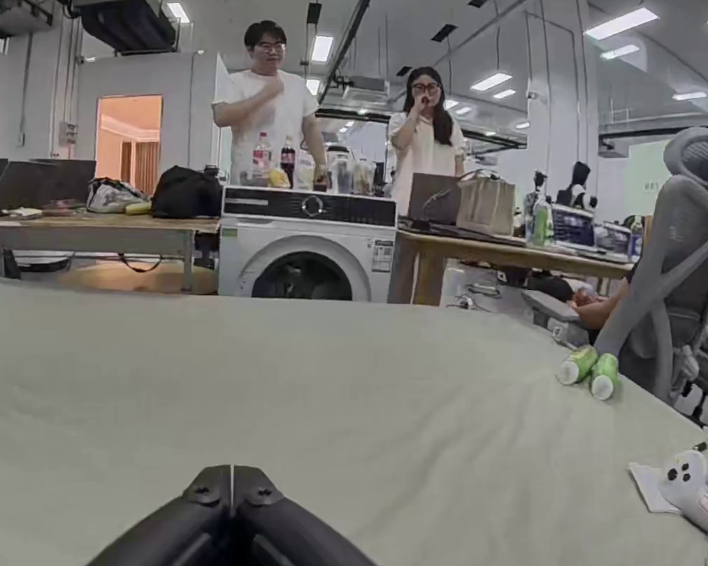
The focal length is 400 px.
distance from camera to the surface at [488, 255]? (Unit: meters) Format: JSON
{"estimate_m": 1.386}
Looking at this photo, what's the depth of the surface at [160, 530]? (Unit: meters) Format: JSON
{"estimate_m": 0.067}
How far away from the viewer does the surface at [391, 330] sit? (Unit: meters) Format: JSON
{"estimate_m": 0.833}
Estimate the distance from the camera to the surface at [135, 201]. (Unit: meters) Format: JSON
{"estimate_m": 1.207}
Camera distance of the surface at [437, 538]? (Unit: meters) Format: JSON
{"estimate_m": 0.286}
